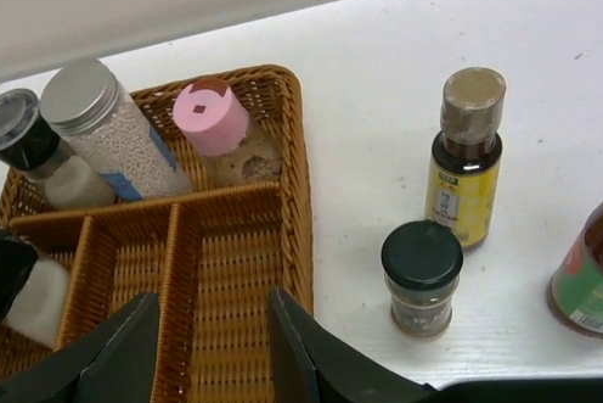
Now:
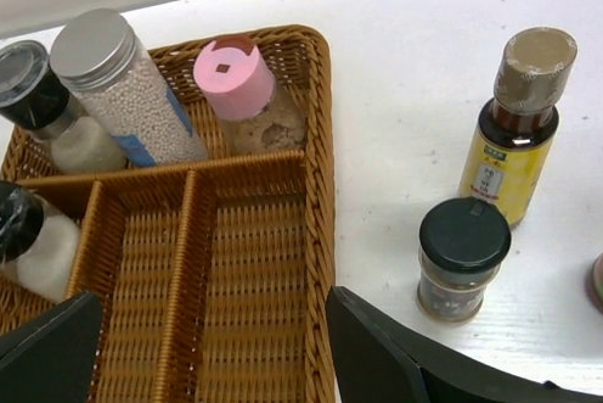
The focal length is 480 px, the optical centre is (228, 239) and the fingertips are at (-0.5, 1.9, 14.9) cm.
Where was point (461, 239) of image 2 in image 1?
[419, 259]
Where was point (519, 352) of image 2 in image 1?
[488, 363]
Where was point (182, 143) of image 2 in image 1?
[167, 177]
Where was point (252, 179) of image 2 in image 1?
[233, 209]
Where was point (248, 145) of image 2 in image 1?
[230, 177]
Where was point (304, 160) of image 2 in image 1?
[279, 190]
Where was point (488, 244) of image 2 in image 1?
[443, 262]
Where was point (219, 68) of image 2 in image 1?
[196, 109]
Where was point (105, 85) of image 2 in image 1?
[91, 129]
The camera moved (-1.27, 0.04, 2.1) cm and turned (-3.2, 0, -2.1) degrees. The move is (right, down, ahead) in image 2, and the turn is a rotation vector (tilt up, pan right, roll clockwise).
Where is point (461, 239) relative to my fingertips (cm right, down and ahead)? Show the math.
Match in image 1: (419, 259)
Lens distortion: small
Without the rotation = (419, 259) rotated by (3.2, 0, 2.1) degrees = (418, 239)
Parallax in x = 418 − 461 = -43 px
Pixels from centre = 418 − 228 = 190 px
Depth = (focal length × move right − pixels from centre × move ahead) ÷ parallax = (480 × (-1.27) − 190 × 2.1) ÷ (-43) = (-609.6 − 399) ÷ (-43) = -1008.6 ÷ (-43) = 23.5 cm
Right of the camera = (x − centre x) × depth ÷ focal length = (461 − 228) × 23.5 ÷ 480 = 11.4 cm
Down from the camera = (y − centre y) × depth ÷ focal length = (239 − 239) × 23.5 ÷ 480 = 0.0 cm
Offset = (right, down, depth) − fingertips = (11.4, 0.0, 23.5) − (-0.5, 1.9, 14.9) = (11.9, -1.9, 8.6) cm
Would closing now pinch that exact spot? no
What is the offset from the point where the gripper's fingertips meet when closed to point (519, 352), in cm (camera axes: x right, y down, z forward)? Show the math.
Match in image 1: (488, 363)
Lens distortion: small
Without the rotation = (488, 363) rotated by (3.2, 0, 2.1) degrees = (480, 344)
Parallax in x = 480 − 519 = -39 px
Pixels from centre = 480 − 228 = 252 px
Depth = (focal length × move right − pixels from centre × move ahead) ÷ parallax = (480 × (-1.27) − 252 × 2.1) ÷ (-39) = (-609.6 − 529.2) ÷ (-39) = -1138.8 ÷ (-39) = 29.2 cm
Right of the camera ≈ 18.0 cm
Down from the camera ≈ 7.0 cm
Offset = (right, down, depth) − fingertips = (18.0, 7.0, 29.2) − (-0.5, 1.9, 14.9) = (18.5, 5.1, 14.3) cm
Would closing now pinch that exact spot? no
